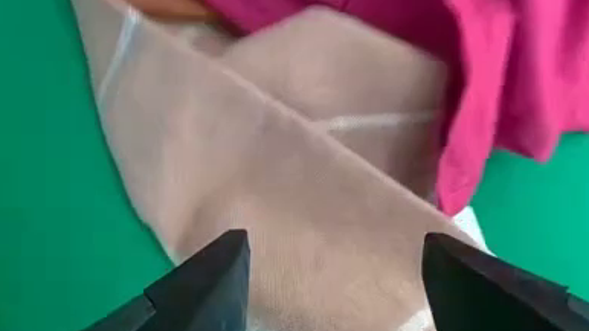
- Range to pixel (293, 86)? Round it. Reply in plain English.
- Looks like 8 in.
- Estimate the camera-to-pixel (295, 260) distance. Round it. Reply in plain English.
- Pixel (295, 260) sits about 7 in away.
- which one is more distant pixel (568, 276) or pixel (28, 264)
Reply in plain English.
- That would be pixel (568, 276).
